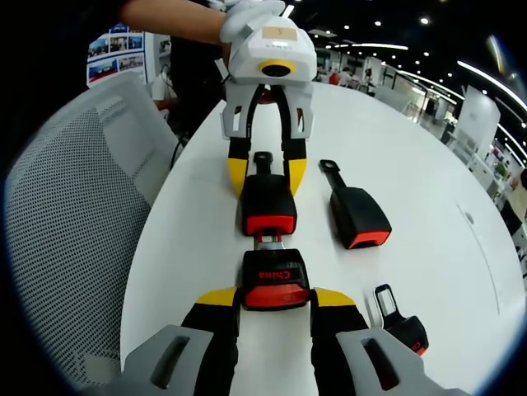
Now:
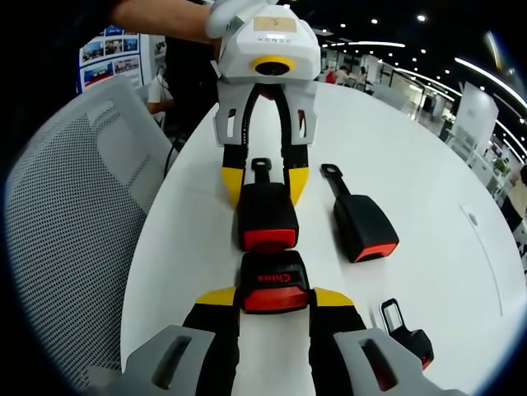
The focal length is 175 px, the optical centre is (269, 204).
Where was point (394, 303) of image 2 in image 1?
[387, 288]
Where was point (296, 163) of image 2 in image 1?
[295, 155]
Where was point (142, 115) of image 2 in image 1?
[150, 109]
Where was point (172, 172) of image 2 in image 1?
[178, 164]
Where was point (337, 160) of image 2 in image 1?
[335, 157]
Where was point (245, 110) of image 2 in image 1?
[250, 107]
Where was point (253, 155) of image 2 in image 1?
[255, 149]
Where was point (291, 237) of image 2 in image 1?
[289, 223]
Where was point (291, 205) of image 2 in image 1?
[290, 195]
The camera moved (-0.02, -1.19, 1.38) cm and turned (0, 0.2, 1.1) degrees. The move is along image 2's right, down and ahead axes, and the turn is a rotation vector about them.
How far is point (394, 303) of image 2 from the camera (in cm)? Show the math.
In image 1: (387, 288)
Lens distortion: too large to triangulate
Depth by eye: about 11.6 cm
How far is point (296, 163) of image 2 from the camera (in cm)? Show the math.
In image 1: (295, 155)
Lens distortion: small
Corrected for the turn = (295, 155) rotated by (0, -0.2, -1.1) degrees = (293, 155)
Shift in y = 155 - 163 = -8 px, too small to triangulate
Depth by eye: about 17.6 cm
